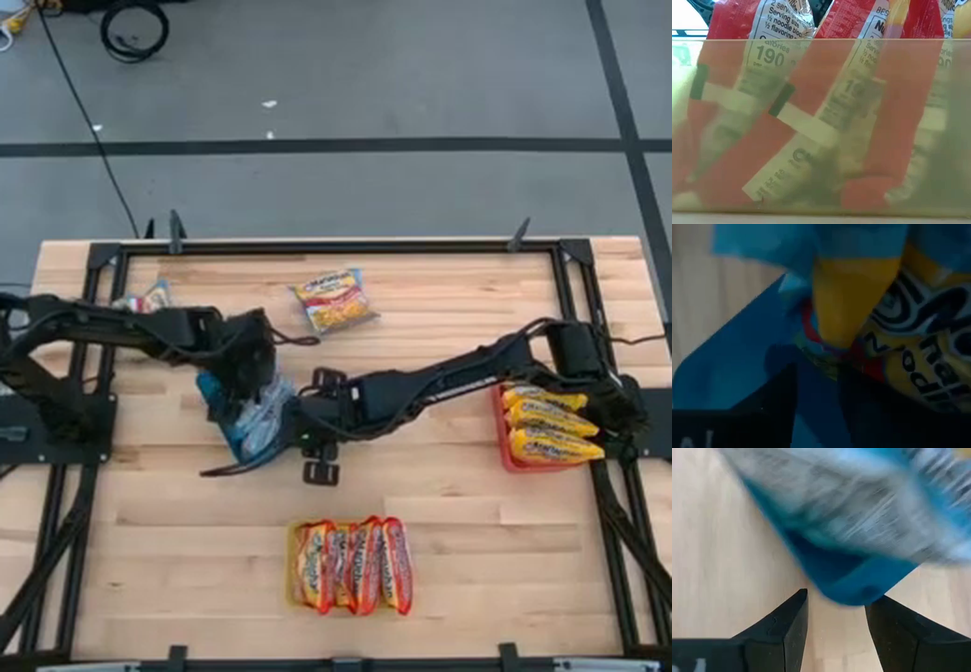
the packet at (913, 305) left or right of hand ... Right
vertical aim offset for the packet at (913, 305), gripper frame ... Up by 0.043 m
